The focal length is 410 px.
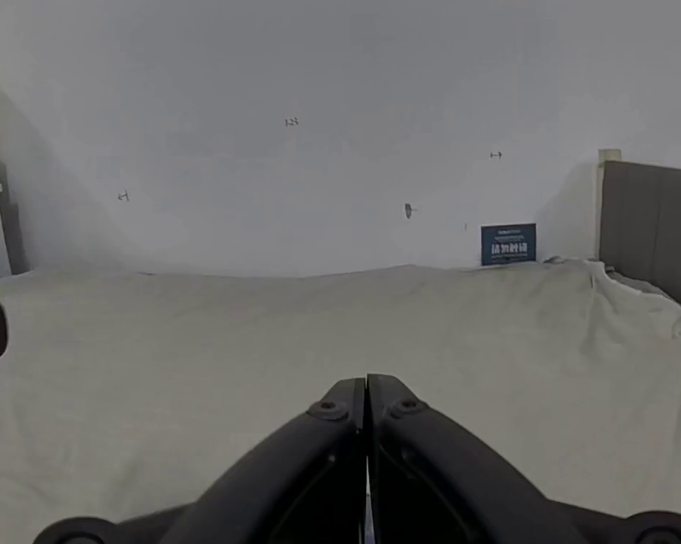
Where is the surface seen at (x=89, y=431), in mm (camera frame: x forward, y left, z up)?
(530, 378, -253)

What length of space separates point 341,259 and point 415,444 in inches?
47.09

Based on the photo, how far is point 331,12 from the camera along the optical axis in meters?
1.044

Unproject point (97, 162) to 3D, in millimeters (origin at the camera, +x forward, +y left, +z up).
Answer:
(1295, 892, 360)

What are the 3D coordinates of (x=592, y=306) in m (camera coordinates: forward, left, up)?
(0.763, -0.527, -0.090)

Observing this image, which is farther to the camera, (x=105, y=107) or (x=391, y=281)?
(x=105, y=107)

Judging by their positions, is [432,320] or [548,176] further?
[548,176]

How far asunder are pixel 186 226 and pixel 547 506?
1.383 m

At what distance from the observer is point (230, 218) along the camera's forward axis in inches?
50.51

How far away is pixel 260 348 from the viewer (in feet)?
2.594

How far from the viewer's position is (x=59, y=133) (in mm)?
1283

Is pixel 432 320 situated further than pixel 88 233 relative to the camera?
No

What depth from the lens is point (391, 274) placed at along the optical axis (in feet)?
3.829

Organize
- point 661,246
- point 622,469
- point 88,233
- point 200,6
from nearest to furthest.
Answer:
point 622,469
point 661,246
point 200,6
point 88,233

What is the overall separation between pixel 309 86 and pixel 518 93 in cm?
62.7

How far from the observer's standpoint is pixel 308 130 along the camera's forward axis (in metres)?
1.166

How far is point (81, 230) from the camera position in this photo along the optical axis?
1386mm

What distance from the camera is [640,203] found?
0.796 meters

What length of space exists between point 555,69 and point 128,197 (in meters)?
1.472

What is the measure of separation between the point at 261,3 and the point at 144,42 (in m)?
0.436

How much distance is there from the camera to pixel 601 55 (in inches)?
38.02

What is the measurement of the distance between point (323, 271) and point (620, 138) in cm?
104.5

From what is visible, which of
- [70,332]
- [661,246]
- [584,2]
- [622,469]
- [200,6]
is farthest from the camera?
[200,6]
